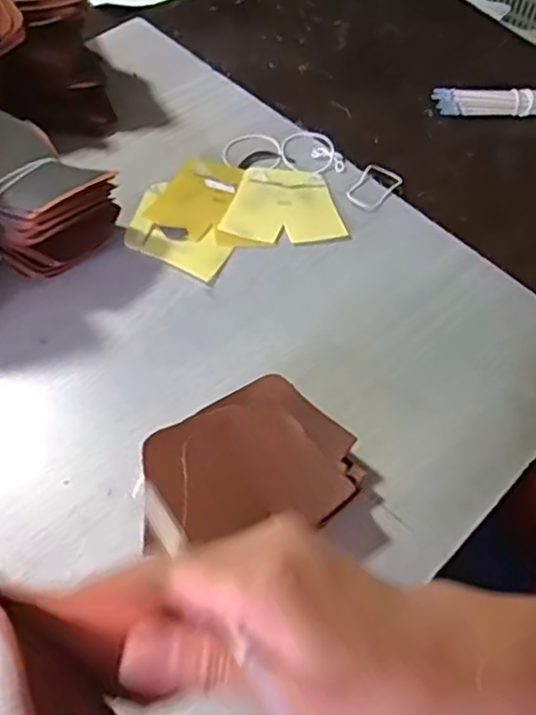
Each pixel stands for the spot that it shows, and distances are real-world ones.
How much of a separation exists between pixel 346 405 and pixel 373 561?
0.333 ft

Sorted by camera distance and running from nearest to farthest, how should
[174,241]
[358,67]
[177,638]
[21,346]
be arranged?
[177,638]
[21,346]
[174,241]
[358,67]

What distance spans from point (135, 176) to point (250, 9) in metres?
0.29

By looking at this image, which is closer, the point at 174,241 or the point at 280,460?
the point at 280,460

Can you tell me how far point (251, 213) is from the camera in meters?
0.53

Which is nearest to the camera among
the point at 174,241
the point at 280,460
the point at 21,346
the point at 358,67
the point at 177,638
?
the point at 177,638

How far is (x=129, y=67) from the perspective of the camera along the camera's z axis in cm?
64.2

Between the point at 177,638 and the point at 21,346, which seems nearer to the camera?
the point at 177,638

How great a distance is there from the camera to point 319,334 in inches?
18.72

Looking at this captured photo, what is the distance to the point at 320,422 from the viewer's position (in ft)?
1.33

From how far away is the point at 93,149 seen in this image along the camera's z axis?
573 millimetres

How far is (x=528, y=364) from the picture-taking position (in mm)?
465

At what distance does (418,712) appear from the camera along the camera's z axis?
256 mm

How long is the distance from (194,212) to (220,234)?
0.098ft

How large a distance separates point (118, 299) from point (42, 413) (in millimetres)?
98

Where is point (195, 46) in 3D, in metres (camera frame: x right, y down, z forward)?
(-0.075, -0.321, 0.669)

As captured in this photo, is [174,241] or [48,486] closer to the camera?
[48,486]

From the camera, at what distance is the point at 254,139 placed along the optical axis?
1.900 ft

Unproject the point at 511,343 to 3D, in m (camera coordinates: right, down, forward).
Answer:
(0.175, -0.011, 0.472)

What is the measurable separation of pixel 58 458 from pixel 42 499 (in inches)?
1.05

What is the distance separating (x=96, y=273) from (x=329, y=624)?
33.3 cm

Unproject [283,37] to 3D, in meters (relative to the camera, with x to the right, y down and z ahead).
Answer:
(0.016, -0.341, 0.683)

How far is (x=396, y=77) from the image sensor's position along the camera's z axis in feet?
2.15
